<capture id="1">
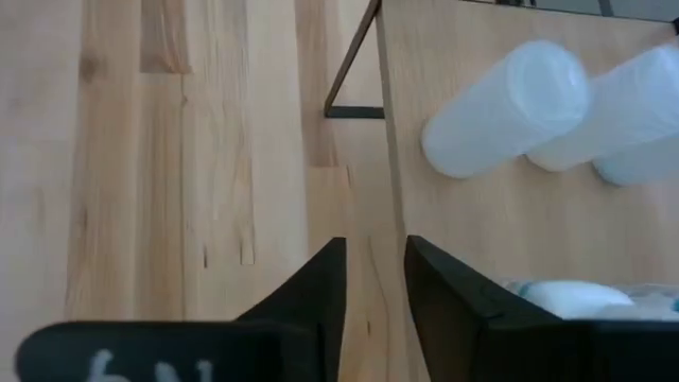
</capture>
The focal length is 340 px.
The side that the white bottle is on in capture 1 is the right.
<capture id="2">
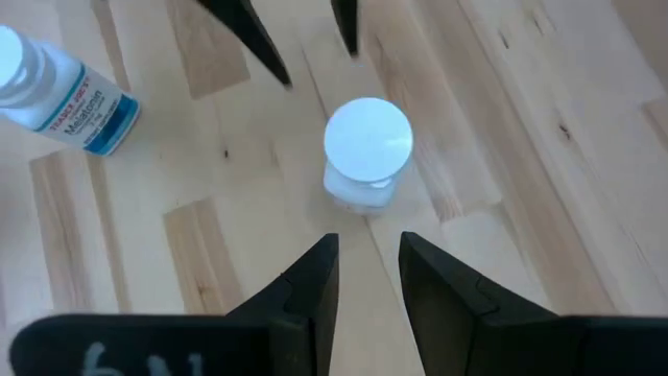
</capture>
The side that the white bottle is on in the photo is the left.
